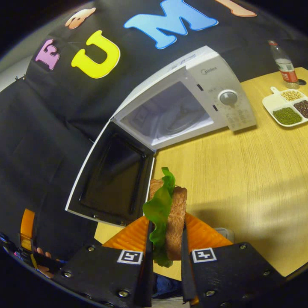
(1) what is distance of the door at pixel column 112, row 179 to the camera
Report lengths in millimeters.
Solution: 346 millimeters
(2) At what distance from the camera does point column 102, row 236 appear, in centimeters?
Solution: 46.4 centimeters
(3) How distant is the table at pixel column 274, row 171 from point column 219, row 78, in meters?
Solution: 0.248 meters
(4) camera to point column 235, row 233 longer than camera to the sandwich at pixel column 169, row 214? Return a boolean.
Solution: true
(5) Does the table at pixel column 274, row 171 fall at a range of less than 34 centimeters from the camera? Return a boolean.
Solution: true
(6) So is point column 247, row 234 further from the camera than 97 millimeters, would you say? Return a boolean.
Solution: true
